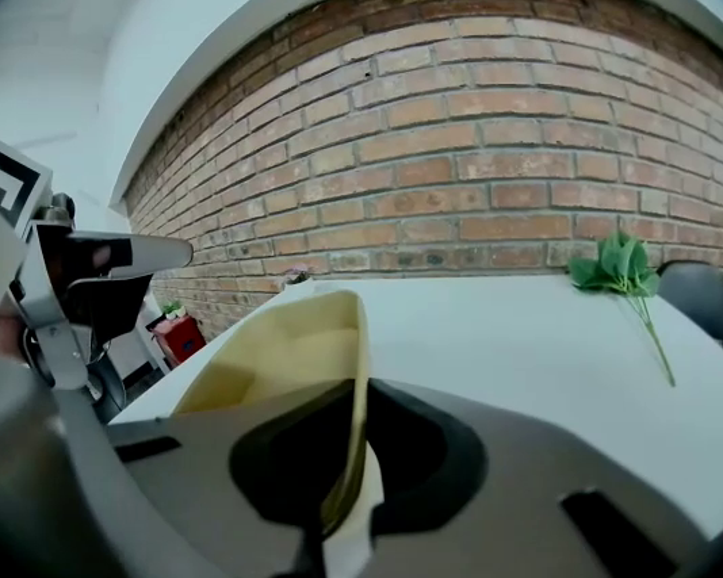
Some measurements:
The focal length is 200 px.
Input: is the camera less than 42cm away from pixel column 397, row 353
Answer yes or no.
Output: yes
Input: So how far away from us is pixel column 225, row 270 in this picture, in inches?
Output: Around 26in.
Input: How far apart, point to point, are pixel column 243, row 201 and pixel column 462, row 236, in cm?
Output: About 58cm.
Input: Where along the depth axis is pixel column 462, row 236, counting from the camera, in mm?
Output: Maybe 361mm.
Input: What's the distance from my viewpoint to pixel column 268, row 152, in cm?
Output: Its depth is about 42cm.
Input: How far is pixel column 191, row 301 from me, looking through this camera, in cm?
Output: Approximately 90cm.
